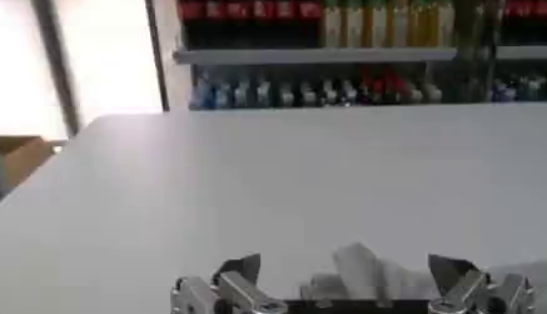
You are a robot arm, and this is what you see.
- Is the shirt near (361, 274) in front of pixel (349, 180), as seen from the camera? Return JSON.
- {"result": true}
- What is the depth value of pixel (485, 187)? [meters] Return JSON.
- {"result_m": 0.369}
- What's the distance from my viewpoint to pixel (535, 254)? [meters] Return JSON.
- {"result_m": 0.278}
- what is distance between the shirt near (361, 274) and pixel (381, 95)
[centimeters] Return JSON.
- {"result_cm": 117.2}
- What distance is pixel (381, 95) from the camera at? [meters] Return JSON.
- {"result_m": 1.339}
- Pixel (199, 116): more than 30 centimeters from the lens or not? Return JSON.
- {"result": true}
